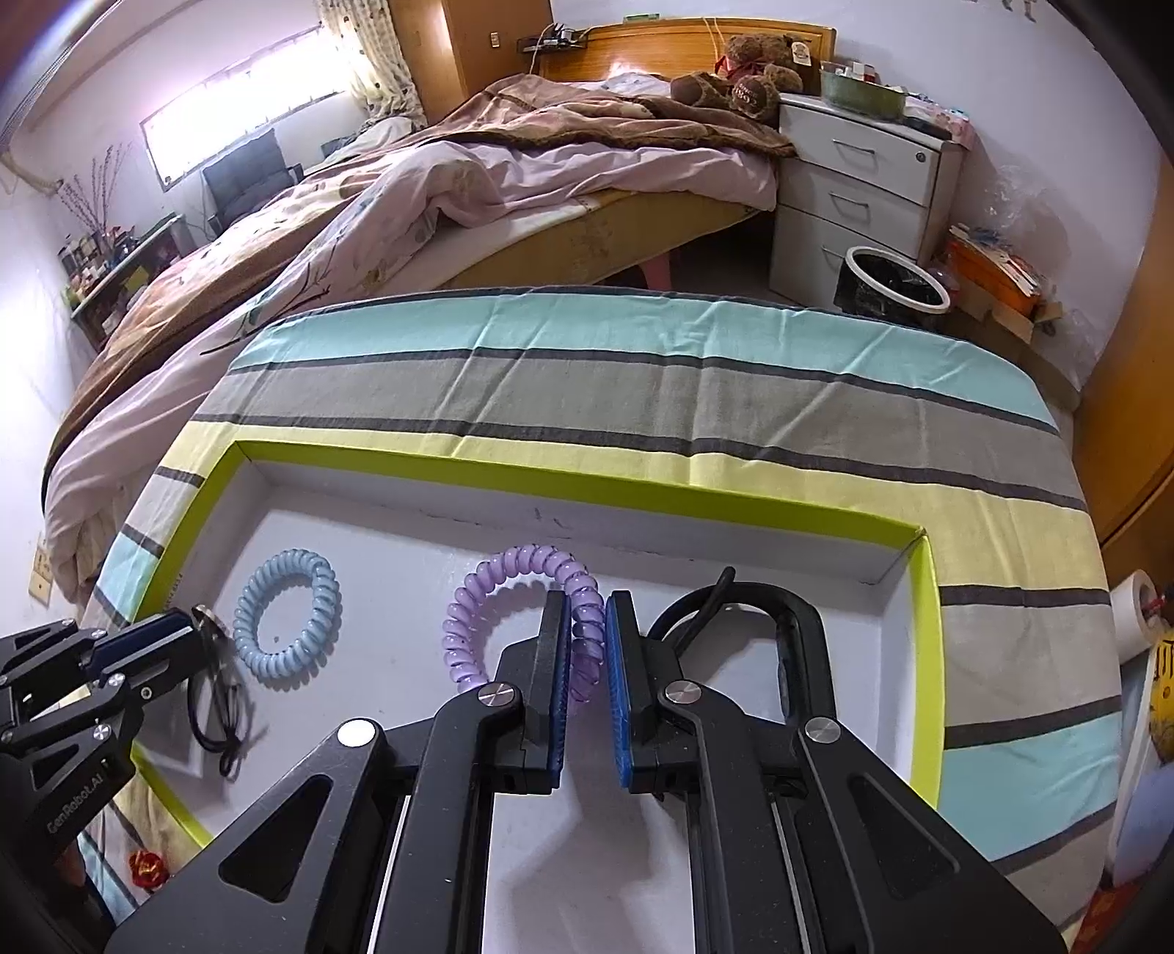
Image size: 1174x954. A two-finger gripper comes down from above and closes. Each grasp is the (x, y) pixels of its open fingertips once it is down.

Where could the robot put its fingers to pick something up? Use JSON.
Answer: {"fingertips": [[651, 588], [850, 704]]}

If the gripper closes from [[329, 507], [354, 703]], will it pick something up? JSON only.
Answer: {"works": false, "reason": "slips"}

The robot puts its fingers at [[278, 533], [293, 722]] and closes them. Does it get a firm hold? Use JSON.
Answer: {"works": true}

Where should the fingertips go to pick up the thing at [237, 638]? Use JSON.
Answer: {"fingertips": [[237, 580], [352, 656]]}

